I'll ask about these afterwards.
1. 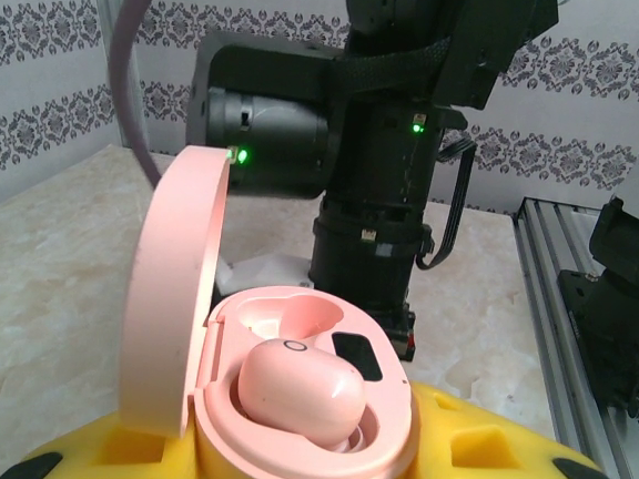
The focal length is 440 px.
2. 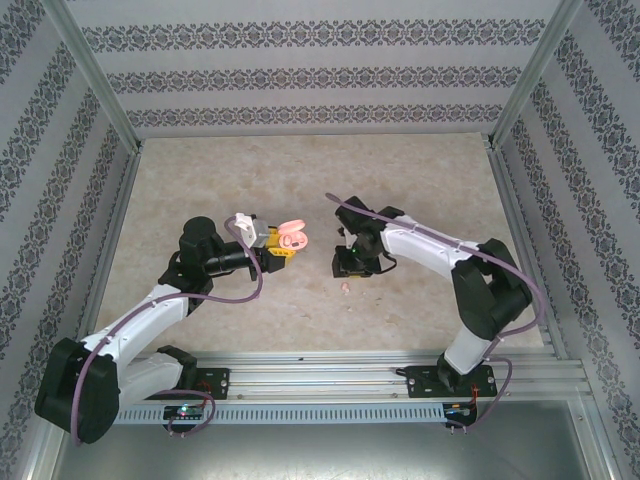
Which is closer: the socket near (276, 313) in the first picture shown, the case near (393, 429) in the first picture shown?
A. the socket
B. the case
B.
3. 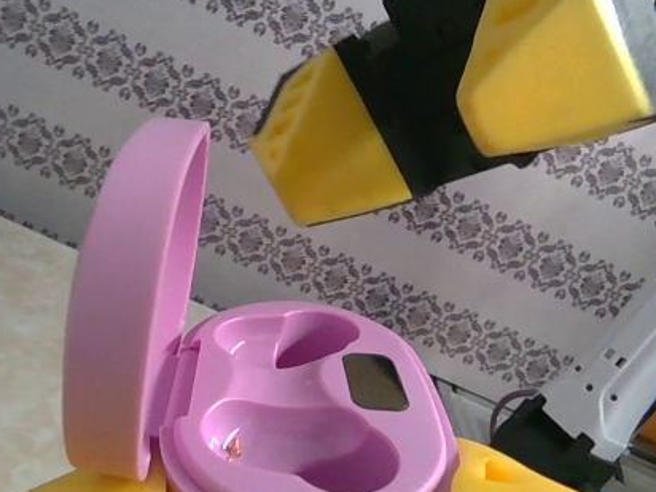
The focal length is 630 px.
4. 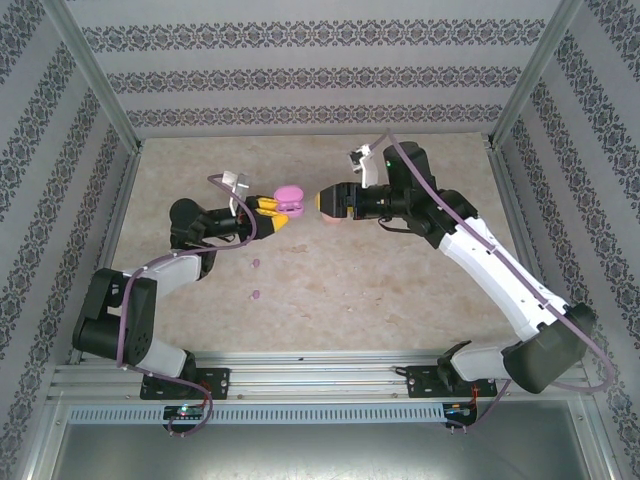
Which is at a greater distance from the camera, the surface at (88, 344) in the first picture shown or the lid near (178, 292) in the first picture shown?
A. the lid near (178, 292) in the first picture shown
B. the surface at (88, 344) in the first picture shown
B.
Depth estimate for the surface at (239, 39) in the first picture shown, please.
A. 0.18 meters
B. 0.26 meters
A.
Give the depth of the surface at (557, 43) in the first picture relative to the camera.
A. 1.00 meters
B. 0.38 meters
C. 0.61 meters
C.
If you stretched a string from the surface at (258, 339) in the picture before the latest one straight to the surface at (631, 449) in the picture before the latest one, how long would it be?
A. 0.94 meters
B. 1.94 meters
A.
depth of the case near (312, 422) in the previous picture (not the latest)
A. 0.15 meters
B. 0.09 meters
B.
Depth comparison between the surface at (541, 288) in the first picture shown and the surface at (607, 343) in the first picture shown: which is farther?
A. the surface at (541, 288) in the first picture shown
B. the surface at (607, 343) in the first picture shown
A.
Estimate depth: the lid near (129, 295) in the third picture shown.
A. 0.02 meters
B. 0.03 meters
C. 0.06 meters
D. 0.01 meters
C.
